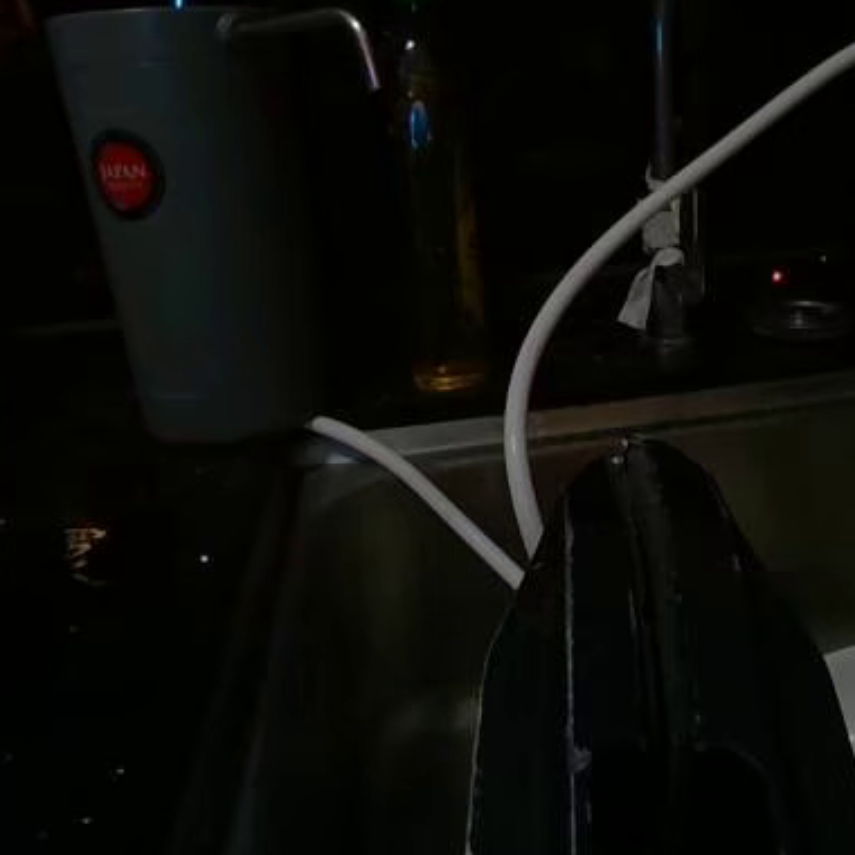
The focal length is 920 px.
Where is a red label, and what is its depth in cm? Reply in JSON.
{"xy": [129, 174], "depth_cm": 47.9}
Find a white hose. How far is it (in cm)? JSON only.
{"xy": [334, 428], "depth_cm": 55.6}
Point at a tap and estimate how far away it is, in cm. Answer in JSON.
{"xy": [678, 286], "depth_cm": 59.7}
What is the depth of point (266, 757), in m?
0.33
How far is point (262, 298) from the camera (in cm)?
51.6
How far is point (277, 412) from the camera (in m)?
0.54
